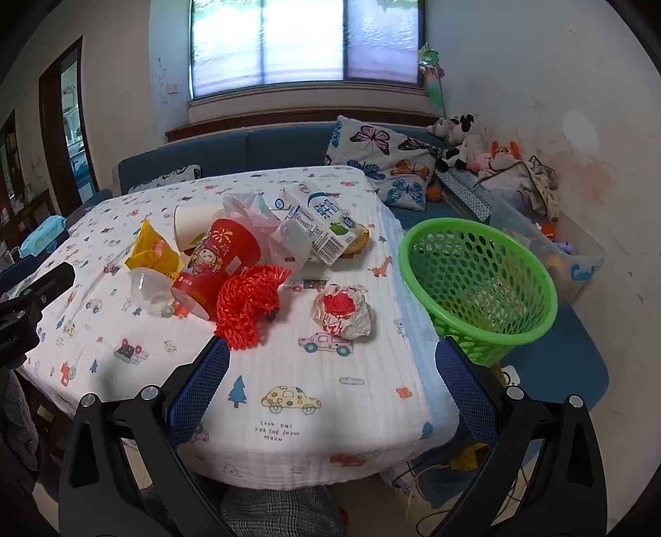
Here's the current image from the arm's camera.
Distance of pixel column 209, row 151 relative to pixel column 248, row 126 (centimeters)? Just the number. 36.2
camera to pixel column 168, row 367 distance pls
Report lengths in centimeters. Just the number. 21.1
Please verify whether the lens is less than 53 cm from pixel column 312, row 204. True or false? True
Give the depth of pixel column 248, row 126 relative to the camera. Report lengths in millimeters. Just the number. 1486
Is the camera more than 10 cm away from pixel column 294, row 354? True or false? True
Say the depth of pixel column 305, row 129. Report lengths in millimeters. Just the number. 1271
